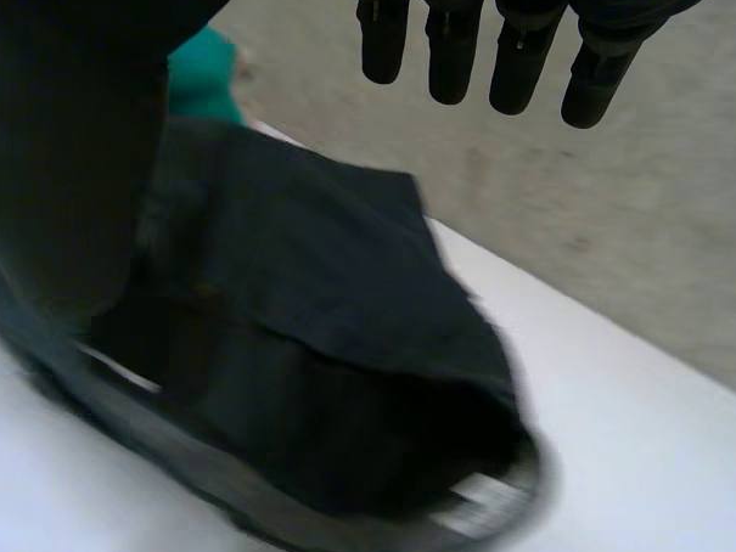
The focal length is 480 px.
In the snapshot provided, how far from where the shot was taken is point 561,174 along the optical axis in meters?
0.646

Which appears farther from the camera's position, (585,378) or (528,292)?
(528,292)

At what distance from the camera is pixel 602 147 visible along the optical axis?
2.014 ft

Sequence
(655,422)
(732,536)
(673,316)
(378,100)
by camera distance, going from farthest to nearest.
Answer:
(378,100), (673,316), (655,422), (732,536)

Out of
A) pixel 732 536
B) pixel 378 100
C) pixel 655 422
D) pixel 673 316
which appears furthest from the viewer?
pixel 378 100

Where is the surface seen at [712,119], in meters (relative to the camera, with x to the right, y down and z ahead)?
(0.397, -0.180, 0.553)

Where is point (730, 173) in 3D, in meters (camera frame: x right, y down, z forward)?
(0.420, -0.119, 0.558)

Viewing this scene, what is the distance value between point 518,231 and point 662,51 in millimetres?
271

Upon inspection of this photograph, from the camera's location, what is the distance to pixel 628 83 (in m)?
0.582

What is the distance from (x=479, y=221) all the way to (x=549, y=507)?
469mm

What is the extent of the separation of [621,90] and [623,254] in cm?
20.7

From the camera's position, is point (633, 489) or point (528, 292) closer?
point (633, 489)

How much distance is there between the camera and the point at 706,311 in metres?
0.605

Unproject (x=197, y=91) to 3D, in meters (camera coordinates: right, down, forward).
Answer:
(-0.168, -0.181, 0.465)

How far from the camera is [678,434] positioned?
455 millimetres

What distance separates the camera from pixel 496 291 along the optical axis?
58.9 centimetres

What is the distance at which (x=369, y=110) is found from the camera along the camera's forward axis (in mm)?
755

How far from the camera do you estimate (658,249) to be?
613mm

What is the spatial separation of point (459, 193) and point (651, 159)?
25.0 centimetres

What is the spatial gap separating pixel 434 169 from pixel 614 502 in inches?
20.09

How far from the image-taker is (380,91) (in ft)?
2.420

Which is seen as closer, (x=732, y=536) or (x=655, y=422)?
(x=732, y=536)

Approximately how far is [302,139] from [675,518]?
71.8cm
